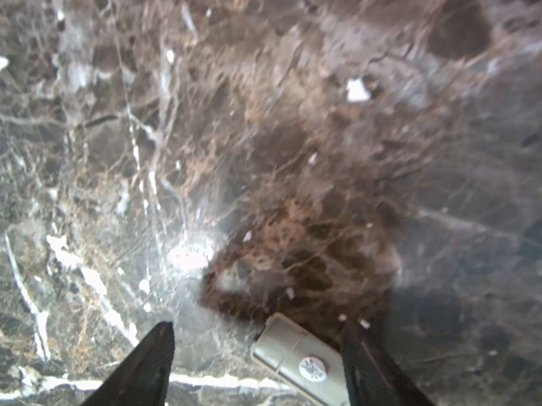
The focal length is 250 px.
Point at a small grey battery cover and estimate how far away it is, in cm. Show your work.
Location: (286, 350)
Opposite edges: (291, 386), (322, 341)
Size in pixels = √((322 − 291)² + (386 − 341)²) = 55 px
Physical size ≈ 2.3 cm
Distance from the camera = focal length × physical size / size in pixels = 250 × 2.3 / 55 = 10.5 cm
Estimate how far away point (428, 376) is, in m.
0.092
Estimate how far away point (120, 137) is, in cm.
10.2
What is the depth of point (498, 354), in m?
0.085
